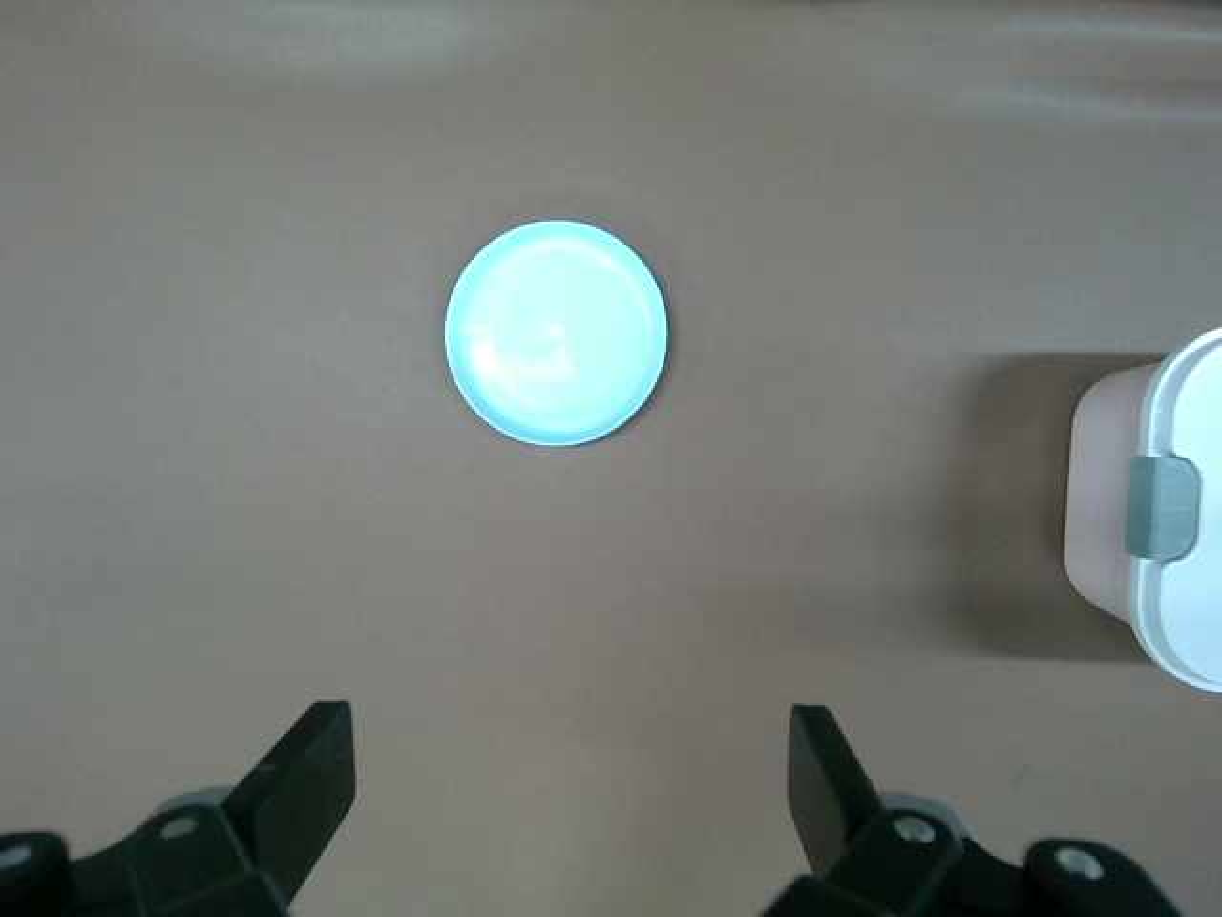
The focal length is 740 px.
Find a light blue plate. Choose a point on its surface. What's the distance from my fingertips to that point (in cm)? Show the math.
Where the fingertips would meet: at (570, 746), depth ~ 16.4 cm
Light blue plate: at (558, 314), depth ~ 62.5 cm
Forward = object depth - fingertip depth = 62.5 - 16.4 = 46.1 cm
Right of the fingertips ~ -3.9 cm
Down from the fingertips ~ -19.1 cm
Straight-line distance = sqrt(forward**2 + right**2 + down**2) = sqrt(46.1**2 + (-3.9)**2 + (-19.1)**2) = 50.1 cm
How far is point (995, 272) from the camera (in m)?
0.608
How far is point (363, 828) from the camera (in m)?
0.669
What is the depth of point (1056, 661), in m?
0.625
